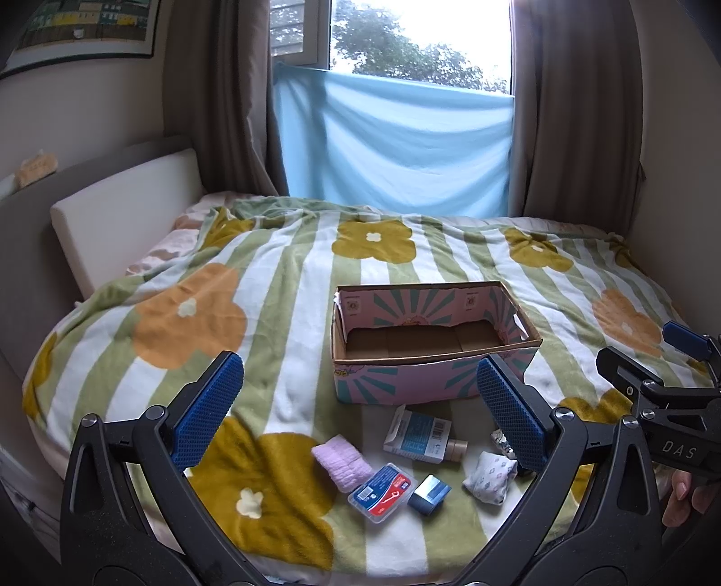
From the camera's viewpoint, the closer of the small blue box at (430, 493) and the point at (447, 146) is the small blue box at (430, 493).
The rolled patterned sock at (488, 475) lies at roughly 10.6 in from the camera.
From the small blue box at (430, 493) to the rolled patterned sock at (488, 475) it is 3.1 in.
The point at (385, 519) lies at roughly 9.9 in from the camera.
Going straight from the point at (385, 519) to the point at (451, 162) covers 52.1 in.
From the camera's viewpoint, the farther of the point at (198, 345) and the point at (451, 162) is the point at (451, 162).
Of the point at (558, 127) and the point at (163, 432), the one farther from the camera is the point at (558, 127).
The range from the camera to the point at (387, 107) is 41.0 in.
